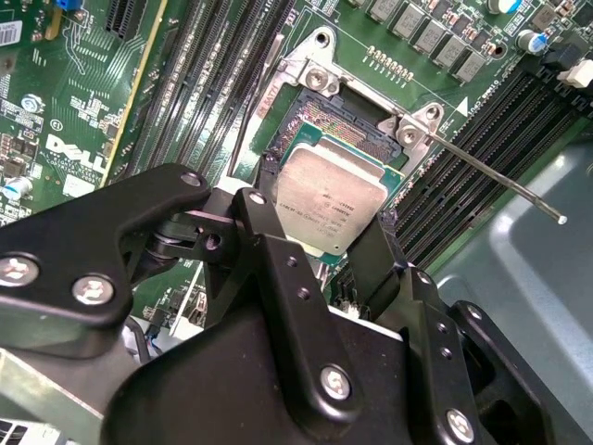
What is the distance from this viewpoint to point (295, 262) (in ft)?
0.29

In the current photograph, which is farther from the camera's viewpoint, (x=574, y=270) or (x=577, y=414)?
(x=574, y=270)

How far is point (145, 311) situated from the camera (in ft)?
0.73

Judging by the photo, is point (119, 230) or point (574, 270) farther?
point (574, 270)

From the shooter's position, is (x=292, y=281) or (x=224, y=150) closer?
(x=292, y=281)

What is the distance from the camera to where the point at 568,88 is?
0.450ft

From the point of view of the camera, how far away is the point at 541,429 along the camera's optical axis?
0.08m

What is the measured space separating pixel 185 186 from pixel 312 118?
7.3cm

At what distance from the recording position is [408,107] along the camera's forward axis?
155mm

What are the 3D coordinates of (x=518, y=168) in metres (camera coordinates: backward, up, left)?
(-0.166, 0.023, -0.102)

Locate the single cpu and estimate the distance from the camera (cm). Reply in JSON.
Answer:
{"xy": [329, 199], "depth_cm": 14.6}

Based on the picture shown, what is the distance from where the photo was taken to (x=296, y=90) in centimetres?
15.1

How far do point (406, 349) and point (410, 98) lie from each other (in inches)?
4.16

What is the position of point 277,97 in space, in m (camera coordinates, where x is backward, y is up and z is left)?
(-0.152, 0.050, 0.007)

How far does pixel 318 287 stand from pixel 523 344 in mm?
111

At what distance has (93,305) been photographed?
2.31 inches

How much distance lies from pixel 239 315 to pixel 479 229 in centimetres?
15.7

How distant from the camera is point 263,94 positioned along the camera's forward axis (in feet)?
0.50
